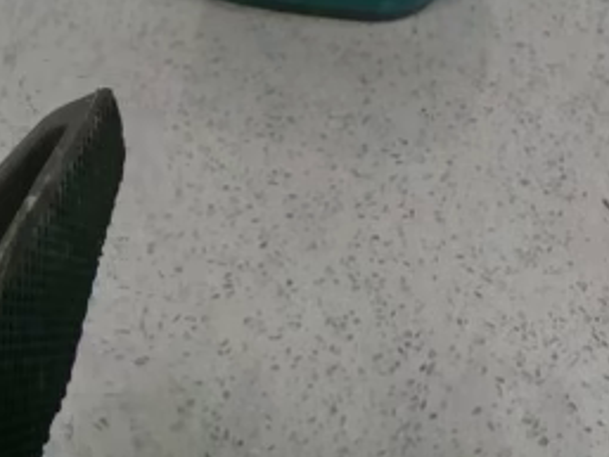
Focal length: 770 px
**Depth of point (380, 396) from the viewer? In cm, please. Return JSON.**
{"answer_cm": 29.2}

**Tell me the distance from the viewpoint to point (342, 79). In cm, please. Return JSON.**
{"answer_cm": 40.9}

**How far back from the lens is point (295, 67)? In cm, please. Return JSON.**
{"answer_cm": 41.8}

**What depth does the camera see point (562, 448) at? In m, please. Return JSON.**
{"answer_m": 0.274}

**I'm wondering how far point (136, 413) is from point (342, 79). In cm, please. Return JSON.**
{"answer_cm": 20.5}

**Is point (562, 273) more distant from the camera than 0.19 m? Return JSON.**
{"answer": true}

